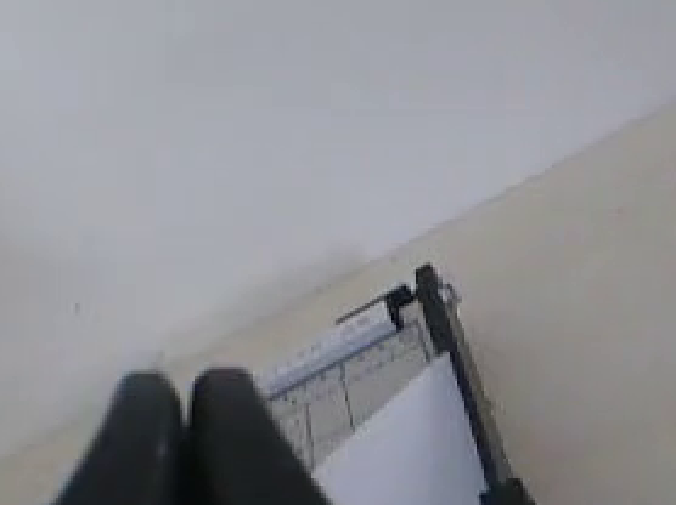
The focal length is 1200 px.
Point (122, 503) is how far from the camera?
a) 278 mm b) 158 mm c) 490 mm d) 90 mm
d

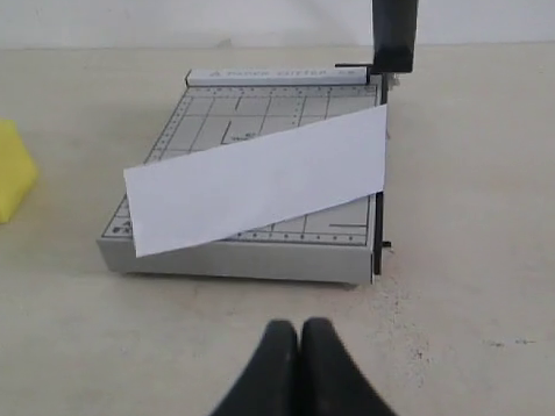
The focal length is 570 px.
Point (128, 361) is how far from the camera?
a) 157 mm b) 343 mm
b

